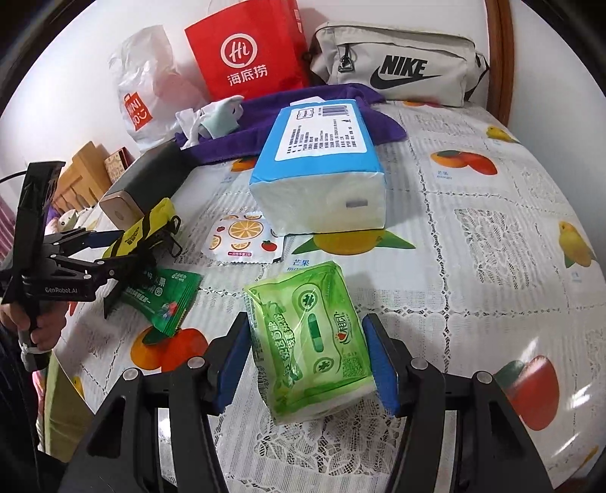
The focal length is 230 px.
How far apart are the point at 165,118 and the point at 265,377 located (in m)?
0.584

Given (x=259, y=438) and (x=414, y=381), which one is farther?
(x=259, y=438)

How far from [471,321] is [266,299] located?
0.121 metres

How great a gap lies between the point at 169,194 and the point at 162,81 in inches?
13.59

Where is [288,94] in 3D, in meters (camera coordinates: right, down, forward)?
(-0.039, -0.323, 0.379)

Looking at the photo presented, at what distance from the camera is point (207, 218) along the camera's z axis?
0.224 meters

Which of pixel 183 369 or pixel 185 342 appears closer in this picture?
pixel 183 369

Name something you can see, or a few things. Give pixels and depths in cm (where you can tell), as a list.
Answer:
- pouch (148, 223): 19.4 cm
- red bag (246, 50)
- fruit-print sachet (242, 235): 18.5 cm
- green pocket tissue pack (310, 337): 9.8 cm
- Nike bag (397, 73): 30.7 cm
- blue tissue pack (317, 171): 13.7 cm

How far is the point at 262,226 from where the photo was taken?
194 millimetres

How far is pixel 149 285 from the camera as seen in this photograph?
0.570 ft

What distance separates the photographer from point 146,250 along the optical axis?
0.585 feet

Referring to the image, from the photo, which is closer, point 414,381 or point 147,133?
point 414,381

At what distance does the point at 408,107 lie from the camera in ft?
1.088

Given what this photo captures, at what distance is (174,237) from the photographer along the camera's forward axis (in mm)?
218

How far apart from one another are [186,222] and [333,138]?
0.579 ft

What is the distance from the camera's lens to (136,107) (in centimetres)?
35.2

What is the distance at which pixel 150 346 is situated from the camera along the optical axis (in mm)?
146

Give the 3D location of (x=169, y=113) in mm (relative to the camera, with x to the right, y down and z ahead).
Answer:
(-321, -336, 396)
